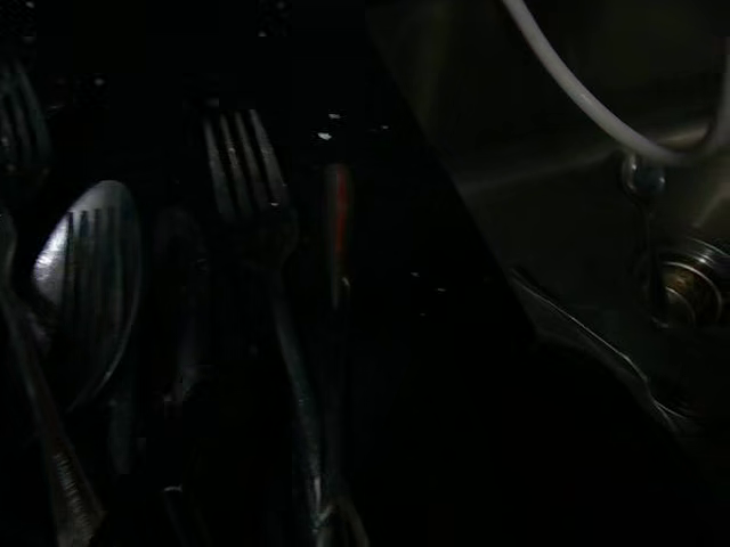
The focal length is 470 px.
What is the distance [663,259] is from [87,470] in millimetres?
450

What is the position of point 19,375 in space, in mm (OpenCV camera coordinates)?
(-81, 24, 107)

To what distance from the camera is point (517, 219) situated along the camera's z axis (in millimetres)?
411

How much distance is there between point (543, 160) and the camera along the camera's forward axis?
1.316ft

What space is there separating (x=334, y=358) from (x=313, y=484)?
4.0 cm

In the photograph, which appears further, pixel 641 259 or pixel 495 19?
pixel 641 259

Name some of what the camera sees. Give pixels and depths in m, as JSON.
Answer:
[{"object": "spoon", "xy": [86, 279], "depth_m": 0.125}, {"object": "sink drain", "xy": [684, 286], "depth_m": 0.396}]

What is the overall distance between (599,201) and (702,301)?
0.120 meters

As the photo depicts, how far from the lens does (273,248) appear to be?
0.452ft

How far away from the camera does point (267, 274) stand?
0.133m

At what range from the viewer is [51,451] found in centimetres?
10.0

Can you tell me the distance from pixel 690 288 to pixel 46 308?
45.7cm

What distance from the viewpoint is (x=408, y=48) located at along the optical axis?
307 millimetres

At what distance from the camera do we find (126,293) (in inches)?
4.93

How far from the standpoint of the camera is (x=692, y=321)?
382 mm

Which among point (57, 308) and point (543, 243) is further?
point (543, 243)

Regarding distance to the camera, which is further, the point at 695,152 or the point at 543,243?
the point at 543,243

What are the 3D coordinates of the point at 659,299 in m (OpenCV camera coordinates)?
(0.251, 0.022, 0.390)
